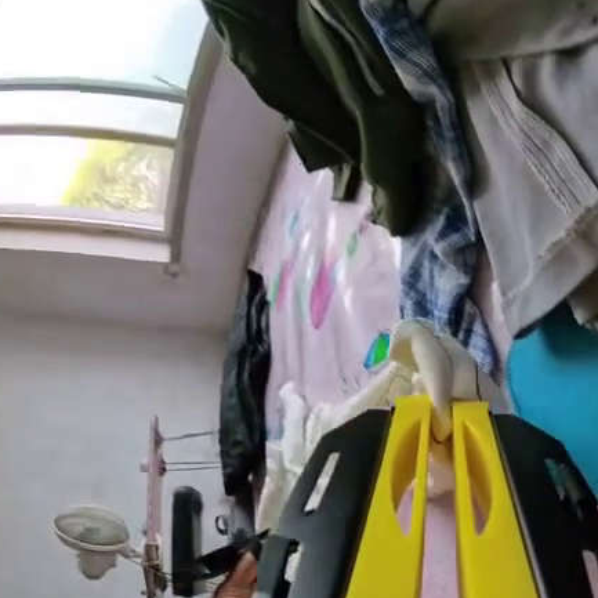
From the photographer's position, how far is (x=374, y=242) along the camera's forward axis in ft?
1.413

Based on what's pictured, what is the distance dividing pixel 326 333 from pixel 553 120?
0.434 meters

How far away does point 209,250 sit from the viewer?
1.757 m

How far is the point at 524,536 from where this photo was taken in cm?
5.3

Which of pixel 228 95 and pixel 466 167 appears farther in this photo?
pixel 228 95

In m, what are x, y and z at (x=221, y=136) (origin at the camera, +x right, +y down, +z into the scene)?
(-0.320, -0.617, 1.478)

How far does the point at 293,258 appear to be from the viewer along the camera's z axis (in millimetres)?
845

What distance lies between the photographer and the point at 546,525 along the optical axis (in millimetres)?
53

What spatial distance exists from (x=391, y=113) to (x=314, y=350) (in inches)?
15.77

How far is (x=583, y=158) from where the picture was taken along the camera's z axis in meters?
0.112

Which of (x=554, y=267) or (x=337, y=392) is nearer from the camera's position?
(x=554, y=267)

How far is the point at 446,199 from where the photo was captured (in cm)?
27.6

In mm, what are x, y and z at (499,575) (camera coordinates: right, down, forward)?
(32, 47, 48)

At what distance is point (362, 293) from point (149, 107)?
1564 mm

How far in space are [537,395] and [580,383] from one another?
2.8 cm

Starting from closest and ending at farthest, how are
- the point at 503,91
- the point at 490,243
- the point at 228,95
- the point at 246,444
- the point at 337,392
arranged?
the point at 503,91 → the point at 490,243 → the point at 337,392 → the point at 246,444 → the point at 228,95

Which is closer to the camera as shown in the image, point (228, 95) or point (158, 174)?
point (228, 95)

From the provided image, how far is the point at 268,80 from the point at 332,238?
1.042ft

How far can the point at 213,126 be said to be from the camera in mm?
1454

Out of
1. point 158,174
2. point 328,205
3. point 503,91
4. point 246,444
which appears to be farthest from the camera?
point 158,174

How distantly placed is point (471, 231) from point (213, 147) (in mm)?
1454

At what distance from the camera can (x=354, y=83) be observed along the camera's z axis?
0.765 ft

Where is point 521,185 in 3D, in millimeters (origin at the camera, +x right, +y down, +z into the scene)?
(92, -55, 150)
